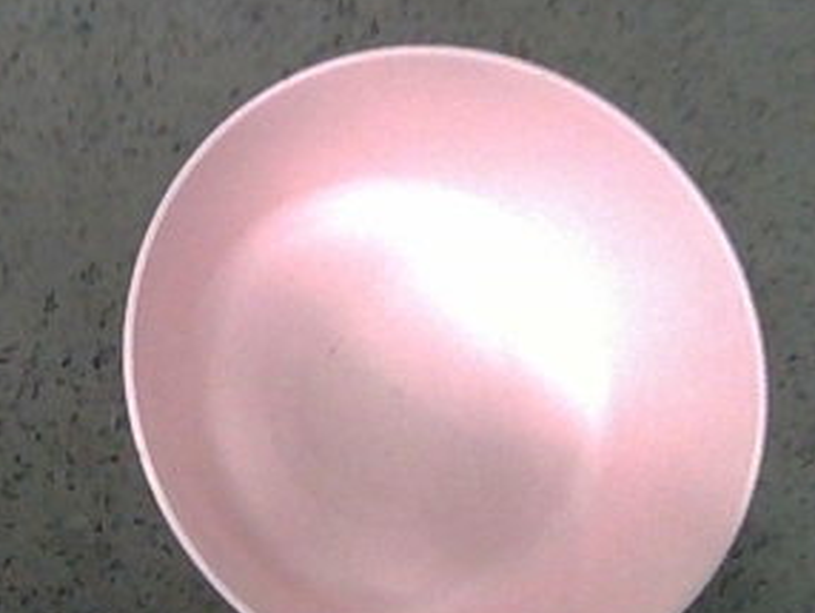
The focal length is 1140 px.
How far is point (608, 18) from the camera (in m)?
0.286
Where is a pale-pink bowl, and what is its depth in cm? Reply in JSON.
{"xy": [443, 340], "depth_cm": 25.2}
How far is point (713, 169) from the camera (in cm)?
27.9
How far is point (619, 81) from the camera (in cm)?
28.2
